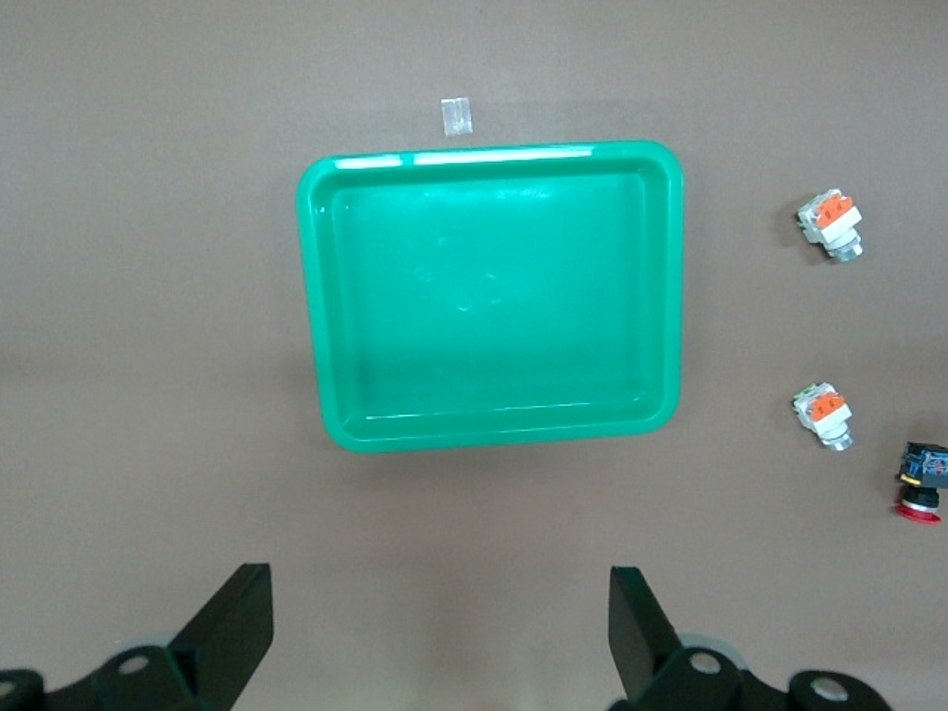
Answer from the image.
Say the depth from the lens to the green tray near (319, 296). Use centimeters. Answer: Around 49.5 centimeters
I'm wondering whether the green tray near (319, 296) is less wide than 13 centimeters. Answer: Nope
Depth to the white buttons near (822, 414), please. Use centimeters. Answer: Around 54.8 centimeters
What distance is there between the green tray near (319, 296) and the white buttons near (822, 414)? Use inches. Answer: Around 19.0 inches
